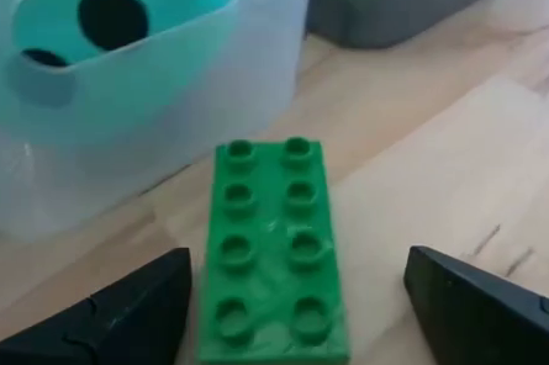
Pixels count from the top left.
TCP lateral offset to the green brick at pixel (270, 262): 10 mm left
Camera frame vertical offset sign from the gripper's centerline for the green brick at pixel (270, 262): up
